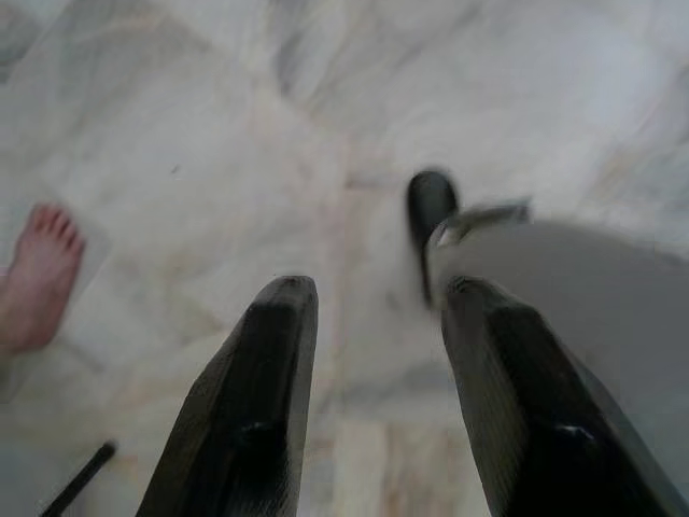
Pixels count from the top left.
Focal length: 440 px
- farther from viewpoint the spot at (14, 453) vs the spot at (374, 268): The spot at (14, 453)
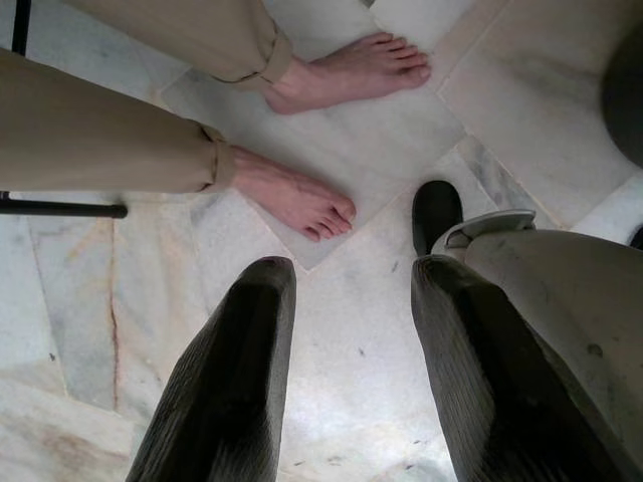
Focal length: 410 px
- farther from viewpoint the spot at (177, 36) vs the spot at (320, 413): The spot at (320, 413)
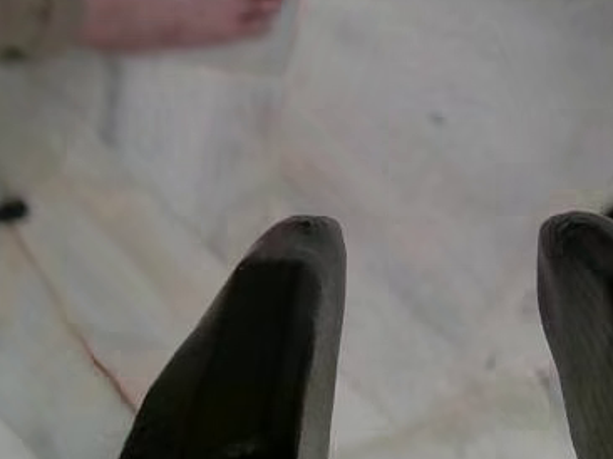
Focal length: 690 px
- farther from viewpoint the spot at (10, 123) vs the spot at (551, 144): The spot at (10, 123)
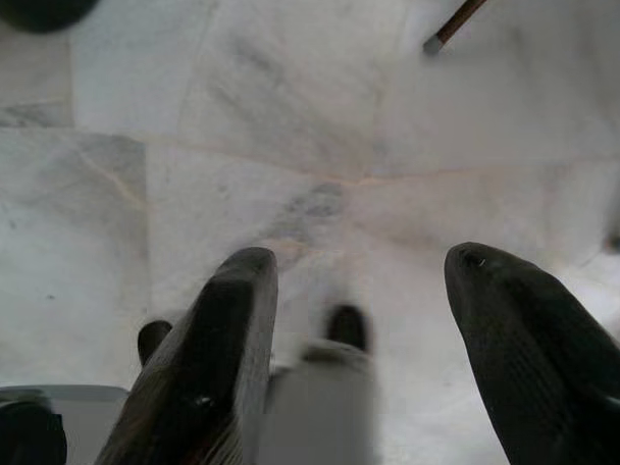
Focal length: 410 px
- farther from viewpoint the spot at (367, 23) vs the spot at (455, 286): The spot at (367, 23)
